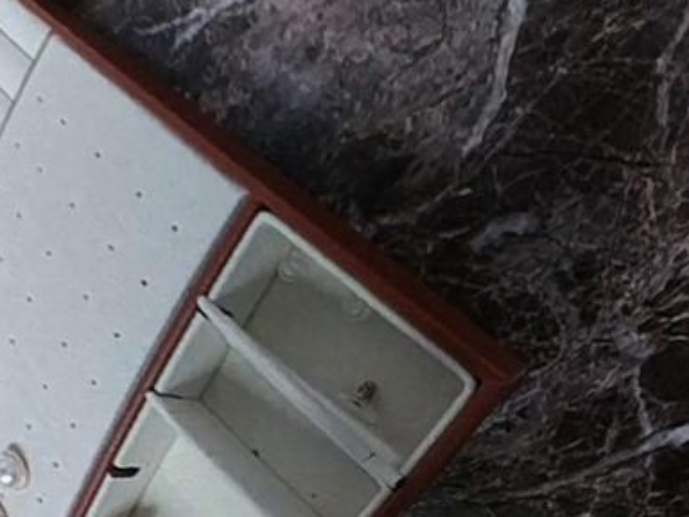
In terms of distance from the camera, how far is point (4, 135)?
0.522 feet

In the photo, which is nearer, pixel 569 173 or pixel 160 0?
pixel 569 173

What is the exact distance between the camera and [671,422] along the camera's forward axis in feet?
0.34

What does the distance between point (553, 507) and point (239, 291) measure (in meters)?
0.08

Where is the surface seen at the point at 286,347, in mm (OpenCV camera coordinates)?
(-13, 20, 139)

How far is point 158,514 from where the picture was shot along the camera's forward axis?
0.499 ft

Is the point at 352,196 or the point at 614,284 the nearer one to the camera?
the point at 614,284

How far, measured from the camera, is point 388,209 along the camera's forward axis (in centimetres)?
13.3

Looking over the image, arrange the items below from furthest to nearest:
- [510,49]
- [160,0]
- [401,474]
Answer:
[160,0]
[510,49]
[401,474]

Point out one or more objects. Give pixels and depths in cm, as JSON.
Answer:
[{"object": "slotted tray", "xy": [94, 271], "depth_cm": 13.8}]

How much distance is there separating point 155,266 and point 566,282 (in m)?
0.09

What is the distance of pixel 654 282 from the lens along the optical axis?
10.9cm

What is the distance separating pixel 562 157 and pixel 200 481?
0.12 metres

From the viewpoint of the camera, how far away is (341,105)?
139 mm

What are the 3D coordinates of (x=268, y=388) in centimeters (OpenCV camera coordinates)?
(-1.8, 3.0, 14.0)

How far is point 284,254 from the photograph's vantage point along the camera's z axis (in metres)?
0.13

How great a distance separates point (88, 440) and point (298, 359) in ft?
0.18

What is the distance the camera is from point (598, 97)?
0.378 ft
